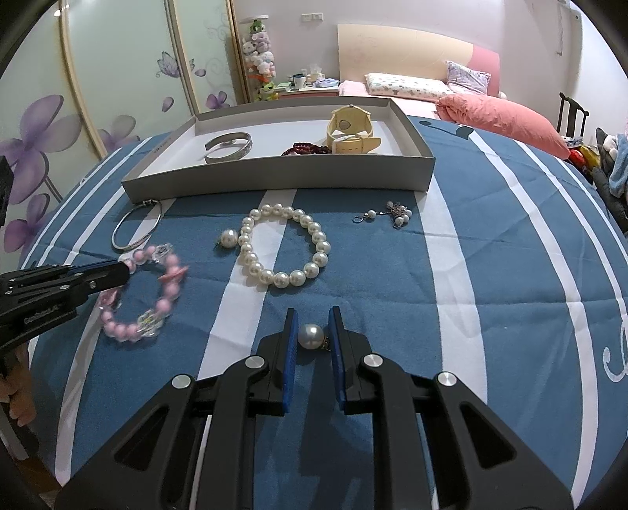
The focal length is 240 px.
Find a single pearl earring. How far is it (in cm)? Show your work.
Pixel: (311, 336)
Edge pixels: (313, 323), (313, 350)
Size in the image = 350 - 323 = 27 px
Actual size: about 1.4 cm
Depth = focal length * actual size / size in the image = 240 * 1.4 / 27 = 12.4 cm
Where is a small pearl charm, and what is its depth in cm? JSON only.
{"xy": [393, 214], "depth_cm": 17.7}
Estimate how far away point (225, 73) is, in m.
1.459
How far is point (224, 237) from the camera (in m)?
0.165
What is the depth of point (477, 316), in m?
0.118
